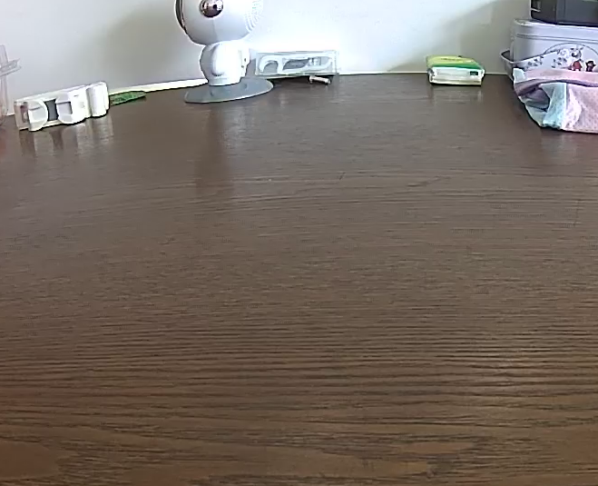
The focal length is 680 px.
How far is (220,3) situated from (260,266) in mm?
381

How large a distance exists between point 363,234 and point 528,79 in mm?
305

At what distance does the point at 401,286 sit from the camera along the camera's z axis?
0.28 metres

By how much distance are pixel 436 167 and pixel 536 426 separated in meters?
0.24

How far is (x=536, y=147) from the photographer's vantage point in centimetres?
44.4

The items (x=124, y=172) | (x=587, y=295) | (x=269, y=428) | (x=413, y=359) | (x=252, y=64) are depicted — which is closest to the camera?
(x=269, y=428)

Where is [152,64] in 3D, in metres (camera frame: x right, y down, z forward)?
(-0.169, -0.205, 0.746)

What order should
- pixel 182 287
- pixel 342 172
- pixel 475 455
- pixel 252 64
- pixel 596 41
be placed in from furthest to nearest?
pixel 252 64 → pixel 596 41 → pixel 342 172 → pixel 182 287 → pixel 475 455

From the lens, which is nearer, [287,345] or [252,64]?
[287,345]

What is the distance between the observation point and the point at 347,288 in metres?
0.28

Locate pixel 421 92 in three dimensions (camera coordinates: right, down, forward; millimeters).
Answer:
(107, -140, 607)

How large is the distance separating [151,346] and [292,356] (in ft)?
0.19

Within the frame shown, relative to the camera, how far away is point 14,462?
203 mm

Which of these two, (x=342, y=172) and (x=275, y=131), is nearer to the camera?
(x=342, y=172)

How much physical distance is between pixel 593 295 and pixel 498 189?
4.92 inches

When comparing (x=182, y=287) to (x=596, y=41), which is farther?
(x=596, y=41)

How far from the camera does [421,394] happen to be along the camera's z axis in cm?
21.2

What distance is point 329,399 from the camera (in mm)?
215

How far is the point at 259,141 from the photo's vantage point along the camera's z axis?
494 millimetres

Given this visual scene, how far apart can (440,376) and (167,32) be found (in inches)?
24.25

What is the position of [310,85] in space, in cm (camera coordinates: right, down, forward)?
(0.8, -15.6, 66.3)

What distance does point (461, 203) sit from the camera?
14.06 inches

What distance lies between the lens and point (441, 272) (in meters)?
0.29
